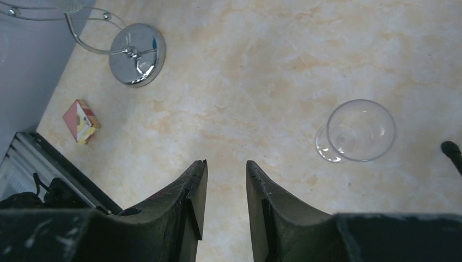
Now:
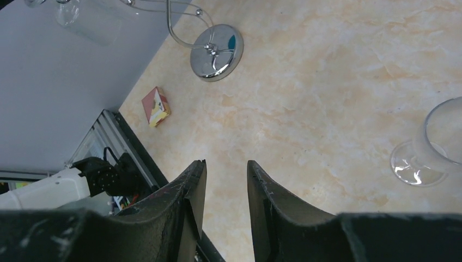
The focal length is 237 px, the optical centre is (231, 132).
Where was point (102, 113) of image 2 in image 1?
[15, 137]
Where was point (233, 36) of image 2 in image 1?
[152, 35]
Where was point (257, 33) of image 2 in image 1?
[177, 30]
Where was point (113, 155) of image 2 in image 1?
[40, 183]
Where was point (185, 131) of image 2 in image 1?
[120, 144]
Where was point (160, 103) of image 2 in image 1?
[85, 118]
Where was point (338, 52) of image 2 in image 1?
[258, 45]
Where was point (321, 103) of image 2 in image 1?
[250, 97]
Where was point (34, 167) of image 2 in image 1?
out of view
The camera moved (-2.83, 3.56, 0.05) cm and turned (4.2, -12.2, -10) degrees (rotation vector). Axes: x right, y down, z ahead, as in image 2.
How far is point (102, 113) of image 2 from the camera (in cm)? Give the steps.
In image 1: (15, 137)
Lens distortion: small
Corrected for the turn = (15, 137) rotated by (-4.2, 12.2, 10) degrees = (94, 124)
Shift in y = 124 - 113 = 11 px
Pixels from centre = 124 - 132 = -8 px
Depth = (focal length × move down - pixels from centre × move ahead) / shift = (237 × 3.56 - (-8) × 0.05) / 11 = (843.72 - (-0.4)) / 11 = 844.12 / 11 = 76.7 cm
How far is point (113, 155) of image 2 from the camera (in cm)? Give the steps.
In image 1: (40, 183)
Lens distortion: small
Corrected for the turn = (40, 183) rotated by (-4.2, 12.2, 10) degrees = (104, 167)
Shift in y = 167 - 155 = 12 px
Pixels from centre = 167 - 132 = 35 px
Depth = (focal length × move down - pixels from centre × move ahead) / shift = (237 × 3.56 - 35 × 0.05) / 12 = (843.72 - 1.75) / 12 = 841.97 / 12 = 70.2 cm
